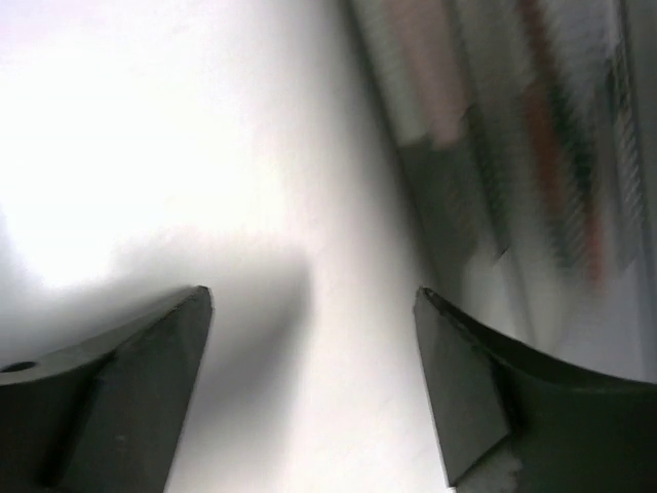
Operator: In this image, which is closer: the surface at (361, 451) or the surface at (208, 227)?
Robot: surface at (208, 227)
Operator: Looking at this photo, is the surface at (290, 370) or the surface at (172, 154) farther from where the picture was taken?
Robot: surface at (290, 370)
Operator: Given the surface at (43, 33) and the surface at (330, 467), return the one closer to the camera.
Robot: surface at (43, 33)
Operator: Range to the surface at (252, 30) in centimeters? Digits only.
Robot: 16.1
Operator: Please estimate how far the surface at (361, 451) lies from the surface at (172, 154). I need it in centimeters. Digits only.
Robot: 17.1
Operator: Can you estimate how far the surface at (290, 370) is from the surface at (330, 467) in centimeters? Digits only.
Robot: 5.9
